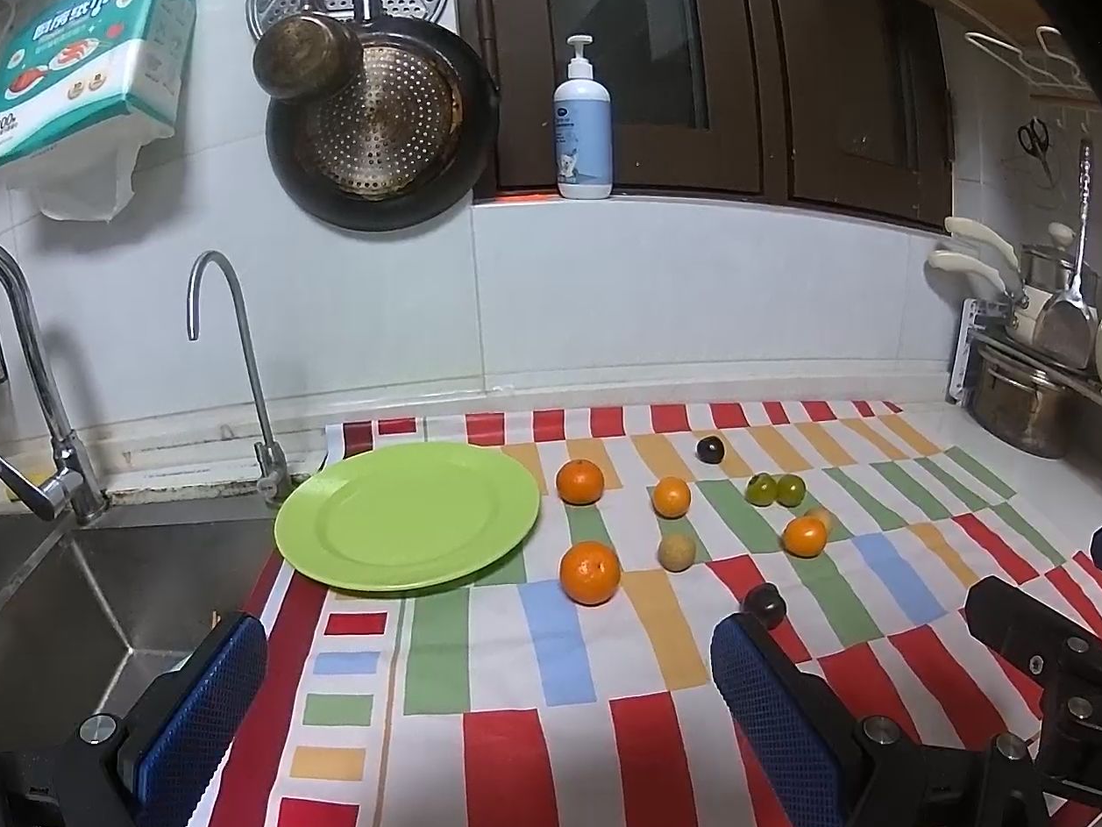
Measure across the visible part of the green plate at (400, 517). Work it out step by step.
True size ≈ 21.6 cm
Opposite edges: (275, 541), (537, 492)
Apparent size = √((537 − 275)² + (541 − 492)²) = 267 px
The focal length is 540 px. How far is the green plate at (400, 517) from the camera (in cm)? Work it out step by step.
Distance from the camera = focal length × true size ÷ apparent size = 540 × 21.6 ÷ 267 = 43.7 cm
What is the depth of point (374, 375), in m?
0.579
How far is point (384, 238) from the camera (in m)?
0.510
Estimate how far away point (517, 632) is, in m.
0.327
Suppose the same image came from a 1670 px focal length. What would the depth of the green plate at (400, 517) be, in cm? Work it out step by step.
Distance from the camera = focal length × true size ÷ apparent size = 1670 × 21.6 ÷ 267 = 135.1 cm
